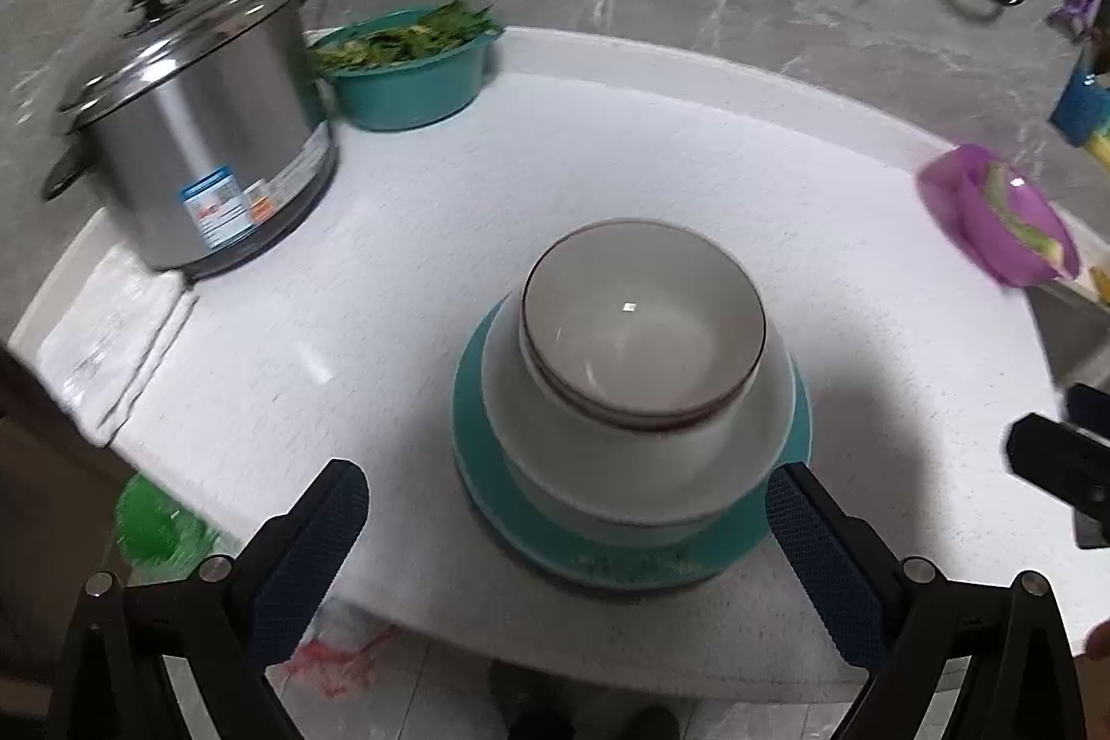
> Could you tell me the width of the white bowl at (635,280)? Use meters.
0.104
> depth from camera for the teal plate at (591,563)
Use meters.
0.198
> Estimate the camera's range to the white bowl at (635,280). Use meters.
0.231
